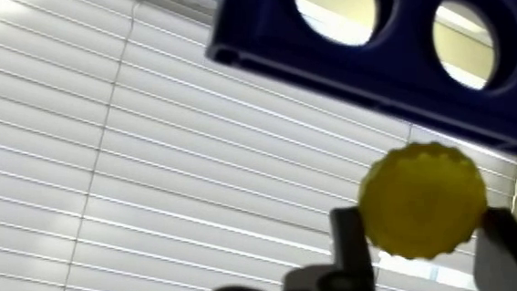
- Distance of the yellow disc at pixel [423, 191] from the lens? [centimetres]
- 15.9 cm.
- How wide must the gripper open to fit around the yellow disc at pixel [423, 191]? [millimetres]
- 30 mm.
